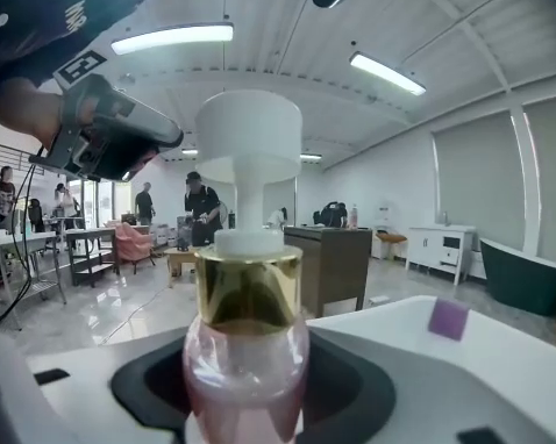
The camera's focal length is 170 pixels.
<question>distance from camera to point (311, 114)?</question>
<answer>Around 3.45 metres.</answer>
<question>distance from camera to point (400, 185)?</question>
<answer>Around 3.51 metres.</answer>
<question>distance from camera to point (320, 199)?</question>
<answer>Around 6.36 metres.</answer>
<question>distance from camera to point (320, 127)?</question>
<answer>Around 4.05 metres.</answer>
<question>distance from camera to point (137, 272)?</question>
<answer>Around 2.34 metres.</answer>
